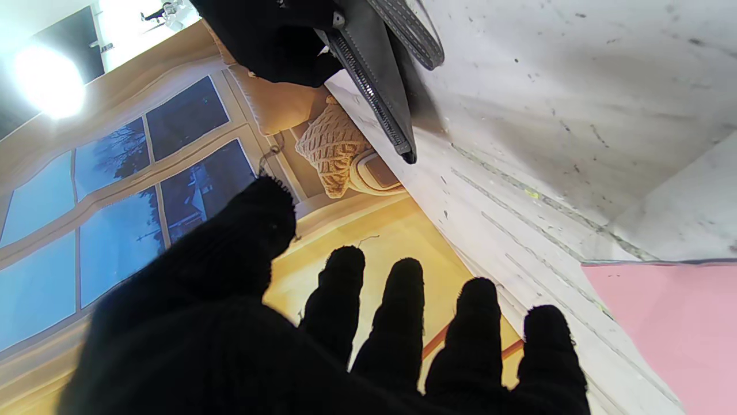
Along the viewing direction, how far away is pixel 493,64?
(A) 11 cm
(B) 20 cm
(B) 20 cm
Between pixel 594,68 and pixel 172,139, what's closest to the camera?
(A) pixel 594,68
(B) pixel 172,139
(A) pixel 594,68
Which of pixel 725,78 and pixel 61,257 is at the greater distance from the camera?
(A) pixel 725,78
(B) pixel 61,257
(B) pixel 61,257
Could you estimate how far pixel 614,270 is from the camera?
(A) 20 cm
(B) 14 cm
(C) 9 cm
(D) 30 cm
(A) 20 cm
Checking: how far is pixel 179,122 from my camera right now?
(A) 130 cm
(B) 83 cm
(B) 83 cm
